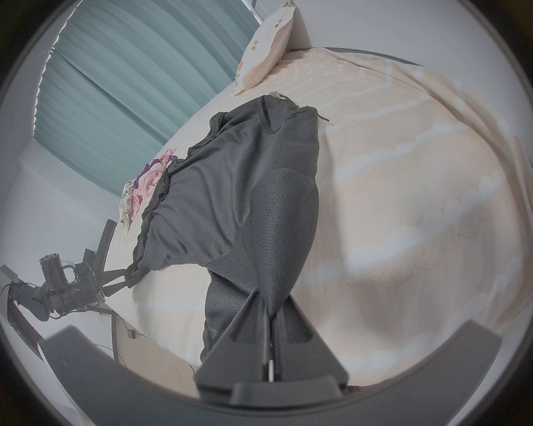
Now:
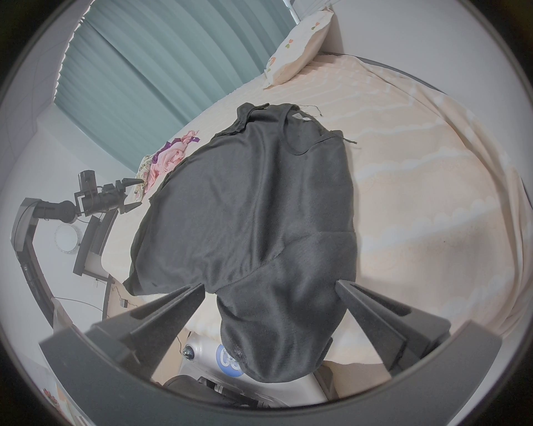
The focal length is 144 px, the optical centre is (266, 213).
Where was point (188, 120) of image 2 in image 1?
[166, 139]
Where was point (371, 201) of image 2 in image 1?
[368, 200]
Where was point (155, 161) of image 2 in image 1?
[136, 187]
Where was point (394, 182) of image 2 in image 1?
[390, 173]
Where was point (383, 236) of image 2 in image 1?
[389, 242]
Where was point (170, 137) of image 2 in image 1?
[150, 159]
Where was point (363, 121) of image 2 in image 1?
[342, 109]
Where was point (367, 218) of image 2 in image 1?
[367, 223]
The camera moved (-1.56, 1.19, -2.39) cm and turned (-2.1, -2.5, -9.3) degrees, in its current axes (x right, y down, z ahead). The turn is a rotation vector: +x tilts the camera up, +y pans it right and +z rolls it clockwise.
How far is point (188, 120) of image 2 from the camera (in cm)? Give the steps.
In image 1: (166, 139)
Lens distortion: too large to triangulate
Estimated depth ~ 146.1 cm
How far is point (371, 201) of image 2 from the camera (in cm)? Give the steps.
In image 1: (368, 200)
Lens distortion: too large to triangulate
Estimated depth ~ 12.2 cm
